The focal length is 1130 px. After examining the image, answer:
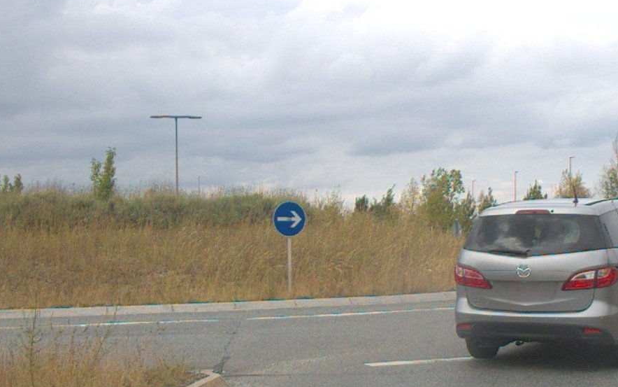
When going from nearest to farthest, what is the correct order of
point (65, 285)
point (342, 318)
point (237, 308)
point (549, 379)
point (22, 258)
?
1. point (549, 379)
2. point (342, 318)
3. point (237, 308)
4. point (65, 285)
5. point (22, 258)

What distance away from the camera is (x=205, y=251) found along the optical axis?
876 inches

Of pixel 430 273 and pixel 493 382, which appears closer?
pixel 493 382

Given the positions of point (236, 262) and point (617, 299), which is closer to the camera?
point (617, 299)

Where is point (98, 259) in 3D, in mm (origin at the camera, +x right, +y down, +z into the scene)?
(-3996, 1190, 21337)

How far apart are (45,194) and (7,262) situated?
15.0ft

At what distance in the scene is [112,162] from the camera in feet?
91.7

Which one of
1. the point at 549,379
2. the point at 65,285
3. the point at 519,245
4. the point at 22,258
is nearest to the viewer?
the point at 549,379

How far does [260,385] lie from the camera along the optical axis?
32.8 ft

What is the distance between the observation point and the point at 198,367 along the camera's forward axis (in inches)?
444

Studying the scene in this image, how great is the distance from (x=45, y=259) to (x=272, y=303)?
5.89 m

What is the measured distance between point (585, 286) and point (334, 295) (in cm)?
877

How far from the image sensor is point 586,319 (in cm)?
1038

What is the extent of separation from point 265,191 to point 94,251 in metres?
7.10

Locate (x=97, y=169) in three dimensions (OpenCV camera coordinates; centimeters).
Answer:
(-531, -57, 2832)

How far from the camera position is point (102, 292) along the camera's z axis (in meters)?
18.2

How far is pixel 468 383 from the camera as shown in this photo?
10.1 metres

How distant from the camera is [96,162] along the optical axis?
2836 centimetres

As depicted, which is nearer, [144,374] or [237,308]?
[144,374]

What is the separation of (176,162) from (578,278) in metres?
46.4

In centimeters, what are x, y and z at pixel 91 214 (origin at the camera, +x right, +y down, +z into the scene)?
(-480, 44, 2492)

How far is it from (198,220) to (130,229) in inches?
102

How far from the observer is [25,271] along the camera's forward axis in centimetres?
2046
